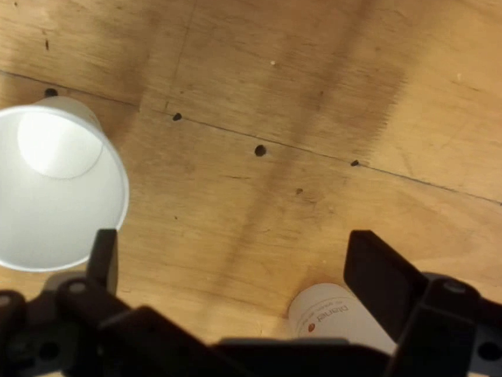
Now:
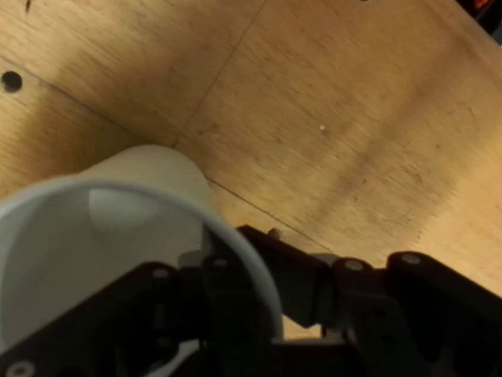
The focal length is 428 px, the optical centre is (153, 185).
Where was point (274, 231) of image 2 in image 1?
[260, 147]
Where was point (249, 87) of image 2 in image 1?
[206, 50]
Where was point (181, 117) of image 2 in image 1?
[164, 85]
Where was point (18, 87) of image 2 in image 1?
[54, 95]
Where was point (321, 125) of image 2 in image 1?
[272, 61]
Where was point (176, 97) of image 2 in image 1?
[157, 73]
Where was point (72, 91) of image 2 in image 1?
[88, 89]
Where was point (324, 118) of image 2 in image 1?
[271, 55]
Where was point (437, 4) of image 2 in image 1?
out of view
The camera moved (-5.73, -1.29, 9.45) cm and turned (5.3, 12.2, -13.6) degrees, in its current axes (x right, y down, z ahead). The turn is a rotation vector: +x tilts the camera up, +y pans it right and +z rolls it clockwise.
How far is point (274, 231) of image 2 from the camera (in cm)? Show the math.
Match in image 1: (260, 147)
Lens distortion: small
Without the rotation = (260, 147) rotated by (-5.3, -12.2, 13.6) degrees = (168, 202)
Shift in x = 168 − 274 = -106 px
Pixels from centre = 168 − 153 = 15 px
Depth = (focal length × move right − pixels from centre × move ahead) ÷ shift = (428 × (-5.73) − 15 × 9.45) ÷ (-106) = (-2452.44 − 141.75) ÷ (-106) = -2594.19 ÷ (-106) = 24.5 cm
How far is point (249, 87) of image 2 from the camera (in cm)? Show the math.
Match in image 1: (206, 50)
Lens distortion: small
Without the rotation = (206, 50) rotated by (-5.3, -12.2, 13.6) degrees = (140, 98)
Shift in x = 140 − 249 = -109 px
Pixels from centre = 140 − 153 = -13 px
Depth = (focal length × move right − pixels from centre × move ahead) ÷ shift = (428 × (-5.73) − (-13) × 9.45) ÷ (-109) = (-2452.44 − (-122.85)) ÷ (-109) = -2329.59 ÷ (-109) = 21.4 cm
